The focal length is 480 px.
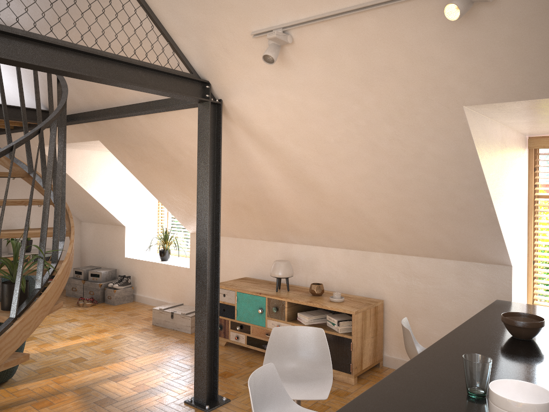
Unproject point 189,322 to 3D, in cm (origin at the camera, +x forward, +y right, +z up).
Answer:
(548, -98, -157)

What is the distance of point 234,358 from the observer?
186 inches

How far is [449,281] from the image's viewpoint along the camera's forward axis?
4188 mm

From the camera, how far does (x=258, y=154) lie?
4149mm

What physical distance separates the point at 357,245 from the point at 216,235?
5.21 feet

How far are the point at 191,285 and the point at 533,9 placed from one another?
16.8ft

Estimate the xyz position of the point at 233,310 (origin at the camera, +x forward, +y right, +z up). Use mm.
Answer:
(4988, -431, -1313)

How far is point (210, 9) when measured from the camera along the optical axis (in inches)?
121

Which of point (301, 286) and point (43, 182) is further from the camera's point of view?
point (301, 286)

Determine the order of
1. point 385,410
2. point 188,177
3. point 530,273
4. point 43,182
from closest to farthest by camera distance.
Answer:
point 385,410 → point 43,182 → point 530,273 → point 188,177

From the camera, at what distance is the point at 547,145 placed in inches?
165

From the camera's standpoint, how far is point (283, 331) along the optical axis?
112 inches

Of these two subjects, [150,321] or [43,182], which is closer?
[43,182]

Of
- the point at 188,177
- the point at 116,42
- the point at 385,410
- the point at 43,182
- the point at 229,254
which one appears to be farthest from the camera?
the point at 229,254

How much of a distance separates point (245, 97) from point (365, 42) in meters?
1.14

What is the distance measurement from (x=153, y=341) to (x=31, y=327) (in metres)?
2.44

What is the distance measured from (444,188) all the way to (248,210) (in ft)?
7.24

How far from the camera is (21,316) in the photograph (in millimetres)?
2855

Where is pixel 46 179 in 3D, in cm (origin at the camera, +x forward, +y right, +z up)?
(319, -153, 4)

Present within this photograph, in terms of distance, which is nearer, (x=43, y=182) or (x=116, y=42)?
(x=116, y=42)

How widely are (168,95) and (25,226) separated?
50.7 inches

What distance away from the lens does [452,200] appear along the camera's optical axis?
3542 millimetres

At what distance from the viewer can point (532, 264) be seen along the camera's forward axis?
4.34 metres
